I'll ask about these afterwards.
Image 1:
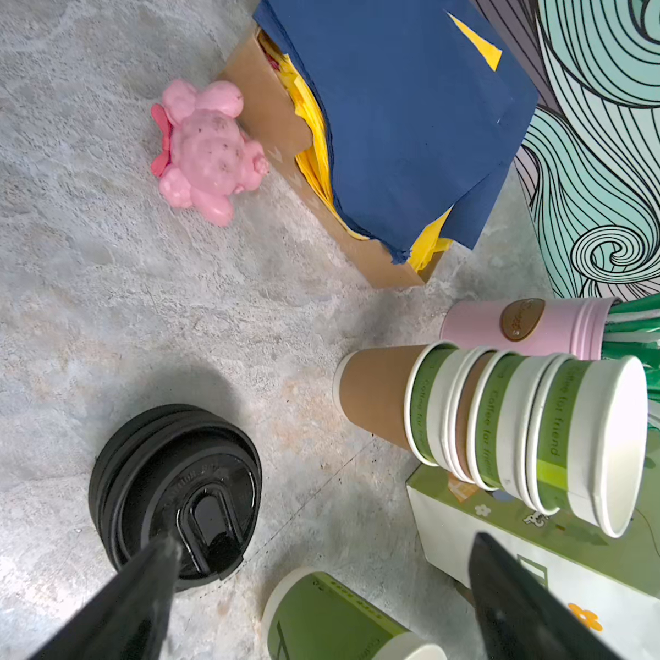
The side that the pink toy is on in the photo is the left.
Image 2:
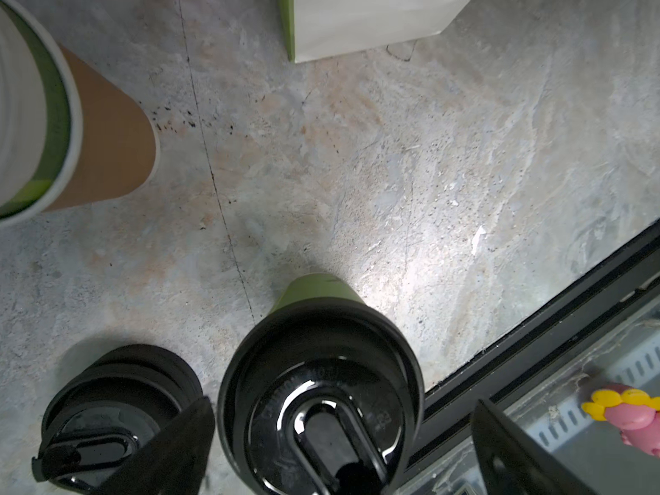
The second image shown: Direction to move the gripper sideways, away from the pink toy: left.
